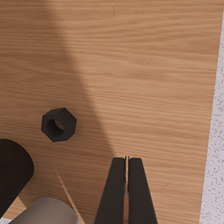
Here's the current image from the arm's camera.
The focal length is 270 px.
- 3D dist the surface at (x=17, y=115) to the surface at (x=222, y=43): 19.0 cm
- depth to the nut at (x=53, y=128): 24.2 cm
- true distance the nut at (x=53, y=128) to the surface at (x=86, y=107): 3.8 cm
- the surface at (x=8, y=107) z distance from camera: 25.9 cm
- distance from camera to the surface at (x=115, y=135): 23.0 cm
